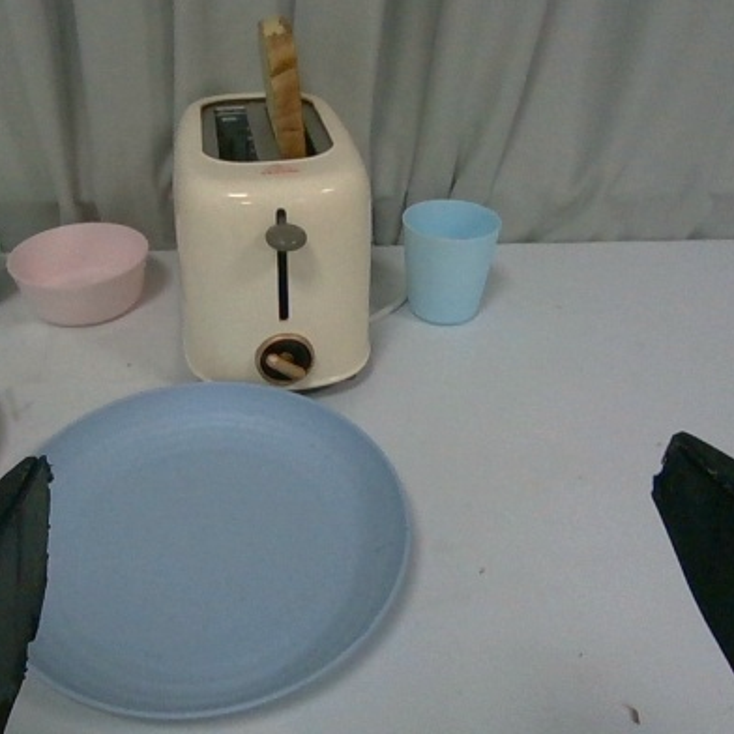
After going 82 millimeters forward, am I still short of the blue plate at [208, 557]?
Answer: yes
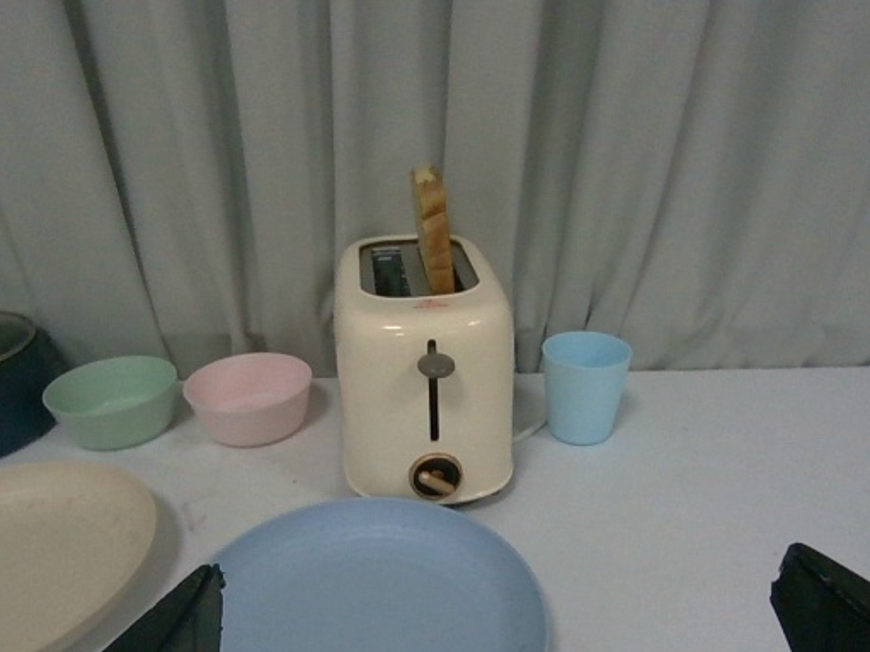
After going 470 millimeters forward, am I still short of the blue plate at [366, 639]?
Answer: no
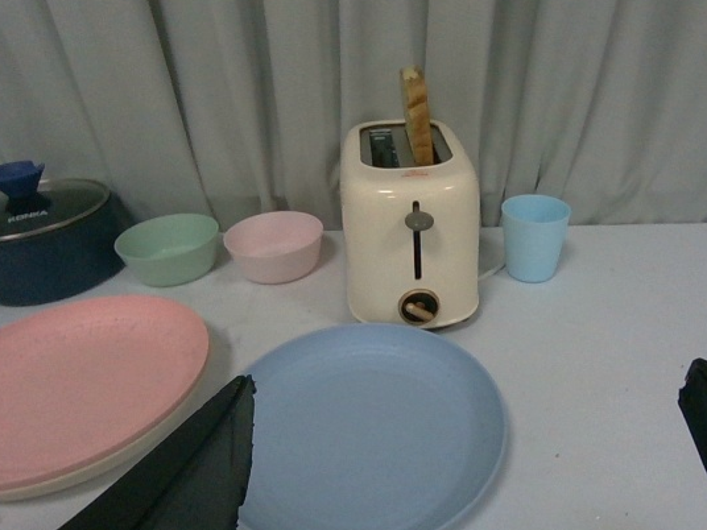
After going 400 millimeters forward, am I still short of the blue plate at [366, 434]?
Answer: no
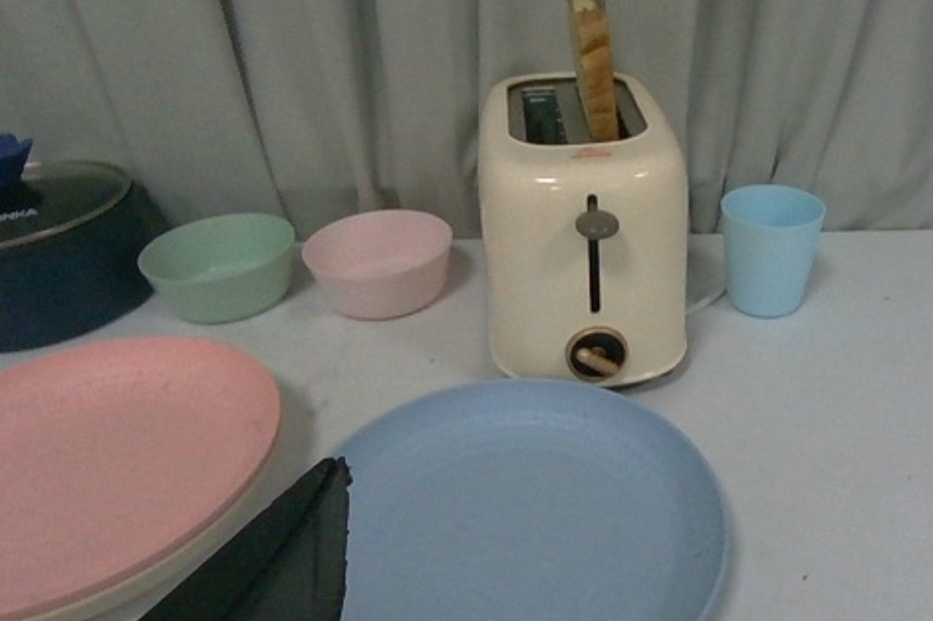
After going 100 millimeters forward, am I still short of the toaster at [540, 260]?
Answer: yes
